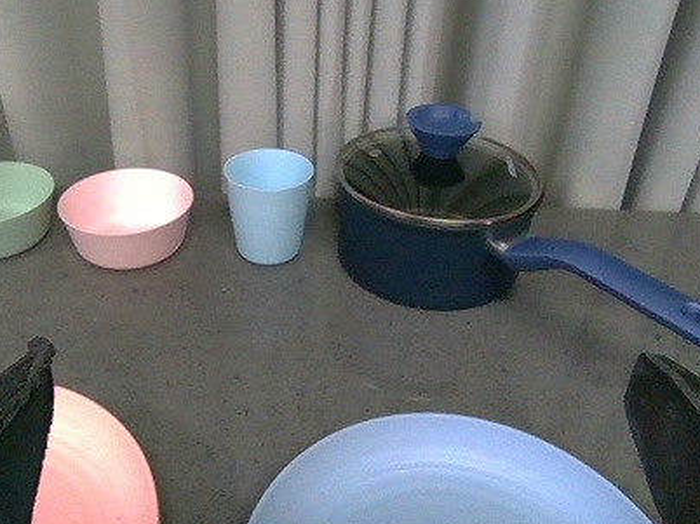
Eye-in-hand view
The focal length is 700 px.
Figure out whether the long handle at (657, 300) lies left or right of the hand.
Right.

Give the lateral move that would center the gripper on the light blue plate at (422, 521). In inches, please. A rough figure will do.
Right by 3in.

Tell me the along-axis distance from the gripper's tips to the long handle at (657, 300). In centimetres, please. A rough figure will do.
26cm.

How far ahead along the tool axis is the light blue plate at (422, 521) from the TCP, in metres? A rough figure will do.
0.17m.

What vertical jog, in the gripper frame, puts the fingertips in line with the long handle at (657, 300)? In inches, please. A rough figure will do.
Down by 7in.

